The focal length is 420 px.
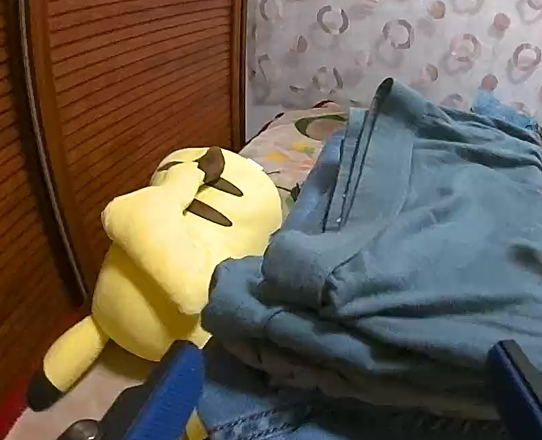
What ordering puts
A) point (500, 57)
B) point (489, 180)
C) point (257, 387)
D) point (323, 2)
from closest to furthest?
point (257, 387) → point (489, 180) → point (500, 57) → point (323, 2)

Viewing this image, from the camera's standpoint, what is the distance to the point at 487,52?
5.503 feet

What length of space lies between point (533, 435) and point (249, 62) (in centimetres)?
227.8

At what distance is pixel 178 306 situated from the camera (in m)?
0.482

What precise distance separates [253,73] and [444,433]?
2220 millimetres

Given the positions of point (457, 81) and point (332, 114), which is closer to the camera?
point (332, 114)

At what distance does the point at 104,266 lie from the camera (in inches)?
21.37

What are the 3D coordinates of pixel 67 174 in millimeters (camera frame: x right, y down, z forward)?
(-349, -79, 650)

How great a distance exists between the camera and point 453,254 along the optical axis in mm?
166

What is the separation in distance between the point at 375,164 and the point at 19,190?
1.888 feet

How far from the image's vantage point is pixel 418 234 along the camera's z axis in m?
0.178

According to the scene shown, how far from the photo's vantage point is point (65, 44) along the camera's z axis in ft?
1.896

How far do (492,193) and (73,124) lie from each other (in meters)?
0.652

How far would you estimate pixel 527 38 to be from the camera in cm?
156.5

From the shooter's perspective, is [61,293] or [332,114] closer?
[61,293]

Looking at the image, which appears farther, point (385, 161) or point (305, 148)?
point (305, 148)

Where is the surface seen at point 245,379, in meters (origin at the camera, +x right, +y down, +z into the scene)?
(-0.013, 0.068, 0.172)

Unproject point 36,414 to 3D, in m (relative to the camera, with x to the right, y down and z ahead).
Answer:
(-0.333, 0.252, 0.462)

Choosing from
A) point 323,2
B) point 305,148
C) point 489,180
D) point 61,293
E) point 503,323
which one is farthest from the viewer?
point 323,2

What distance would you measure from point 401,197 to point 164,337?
39.2cm

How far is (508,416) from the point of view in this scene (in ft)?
0.273

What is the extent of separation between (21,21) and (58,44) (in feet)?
0.282

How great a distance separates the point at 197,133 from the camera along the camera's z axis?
3.484ft
